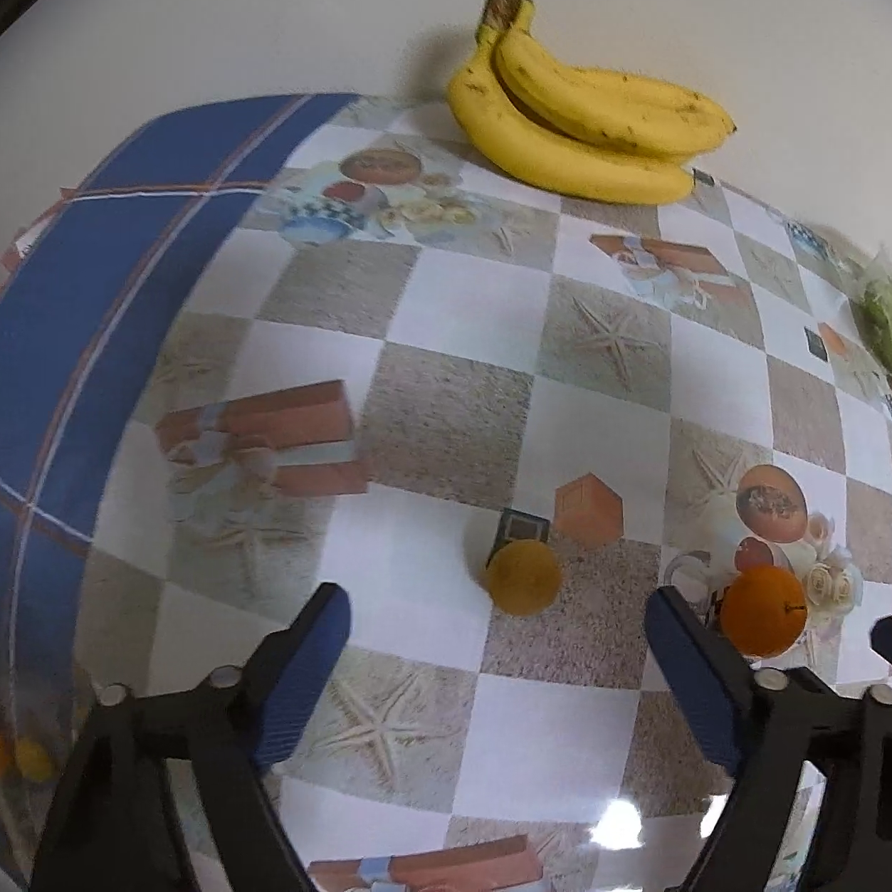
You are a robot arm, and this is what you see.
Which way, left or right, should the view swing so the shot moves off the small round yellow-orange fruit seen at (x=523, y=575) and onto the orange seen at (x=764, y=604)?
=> right
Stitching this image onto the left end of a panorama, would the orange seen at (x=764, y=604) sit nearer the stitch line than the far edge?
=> yes
